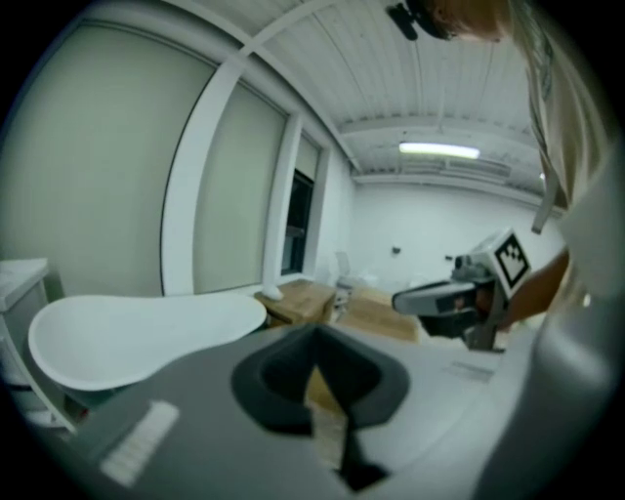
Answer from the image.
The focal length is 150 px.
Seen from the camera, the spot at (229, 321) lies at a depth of 0.79 m.
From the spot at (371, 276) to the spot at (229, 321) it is 2.47 m.
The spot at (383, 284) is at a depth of 3.06 m.
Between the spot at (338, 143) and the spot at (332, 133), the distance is 0.45 m.
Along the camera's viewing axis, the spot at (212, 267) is 1.16 m out.
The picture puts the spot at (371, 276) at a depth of 2.65 m.
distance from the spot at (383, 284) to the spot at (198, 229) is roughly 3.36 m
